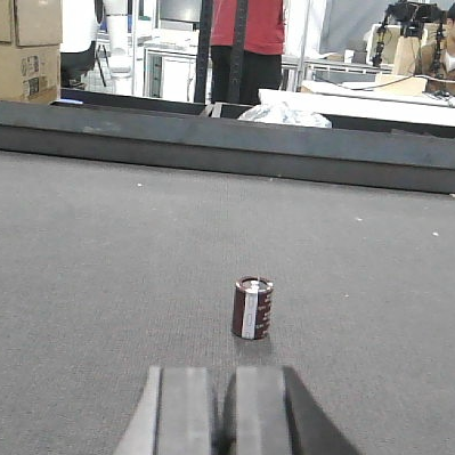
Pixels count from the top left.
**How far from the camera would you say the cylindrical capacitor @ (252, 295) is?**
42.2 centimeters.

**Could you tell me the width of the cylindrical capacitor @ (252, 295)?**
2.7 centimeters.

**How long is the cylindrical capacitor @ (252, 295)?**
4.8 centimeters.

